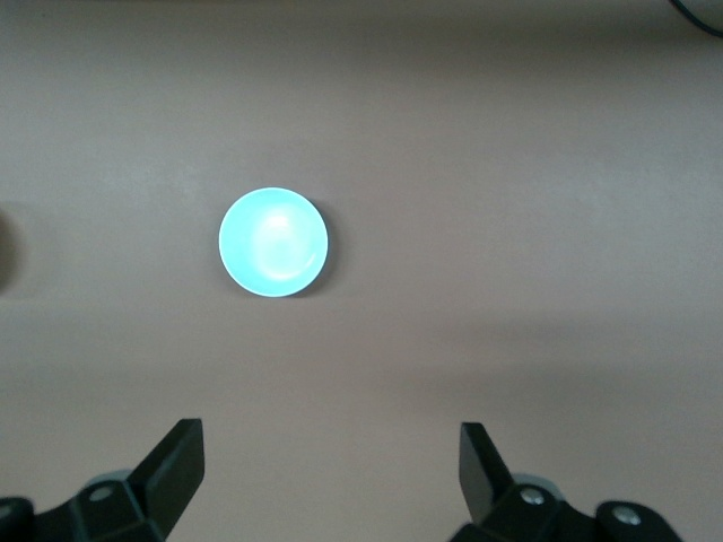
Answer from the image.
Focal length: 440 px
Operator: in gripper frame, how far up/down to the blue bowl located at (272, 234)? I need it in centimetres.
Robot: 6.4 centimetres up.
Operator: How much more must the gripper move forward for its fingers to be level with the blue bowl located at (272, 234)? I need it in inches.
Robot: 14.2 inches.
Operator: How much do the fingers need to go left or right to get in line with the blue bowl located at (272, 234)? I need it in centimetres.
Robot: 9.3 centimetres left.
